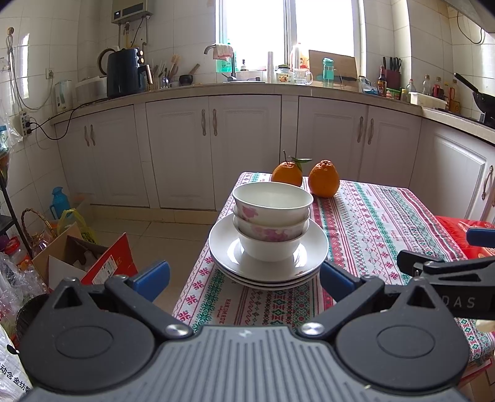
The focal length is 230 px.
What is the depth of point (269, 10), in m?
1.246
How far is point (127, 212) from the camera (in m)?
1.472
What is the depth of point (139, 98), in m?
1.084
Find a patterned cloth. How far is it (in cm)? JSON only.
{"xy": [368, 222], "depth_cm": 46.2}
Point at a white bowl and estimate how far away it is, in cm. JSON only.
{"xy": [277, 198], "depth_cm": 35.1}
